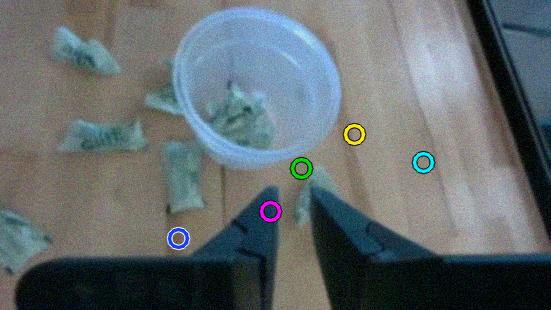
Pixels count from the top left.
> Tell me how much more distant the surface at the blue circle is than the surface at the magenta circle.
13.0 centimetres.
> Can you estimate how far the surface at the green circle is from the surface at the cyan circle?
13.9 centimetres.
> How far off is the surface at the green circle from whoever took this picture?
25.6 centimetres.
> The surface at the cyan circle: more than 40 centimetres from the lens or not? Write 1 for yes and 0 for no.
0
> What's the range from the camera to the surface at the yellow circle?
28.3 centimetres.
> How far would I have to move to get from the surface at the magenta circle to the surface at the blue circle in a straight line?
15.6 centimetres.
